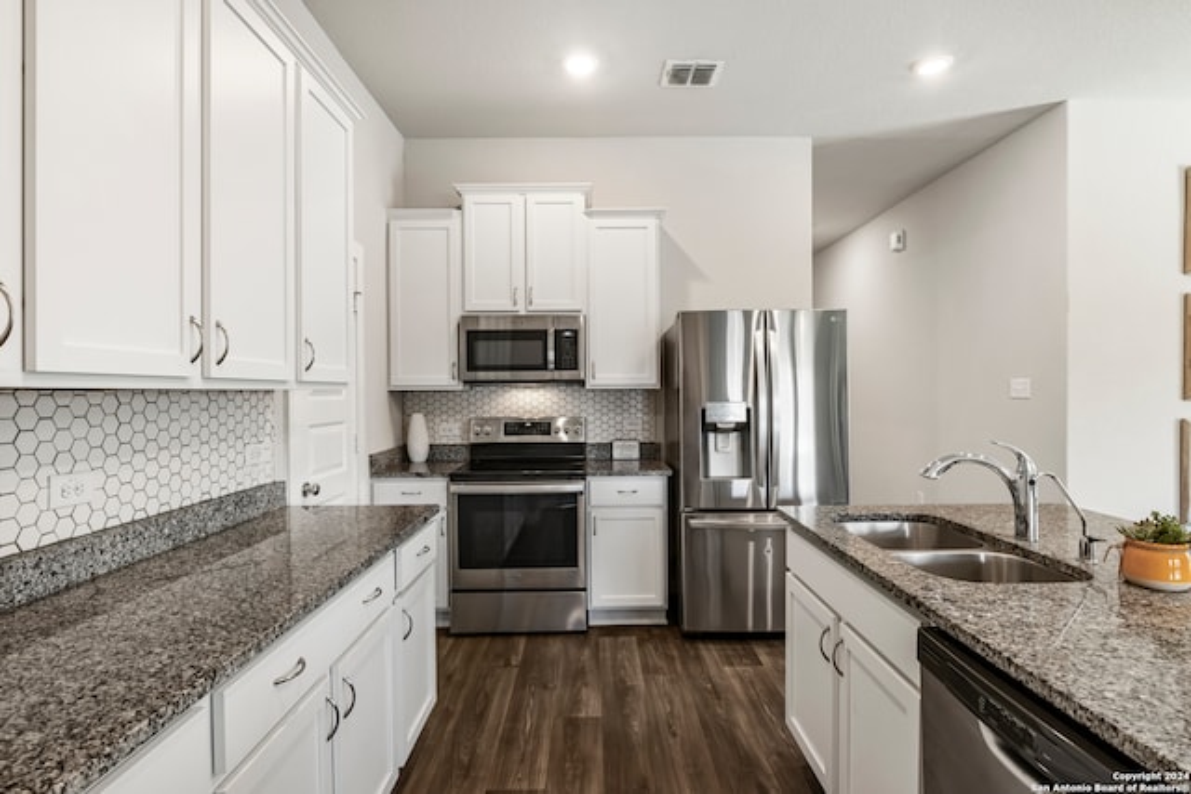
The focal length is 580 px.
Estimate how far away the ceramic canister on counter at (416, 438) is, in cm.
362.3
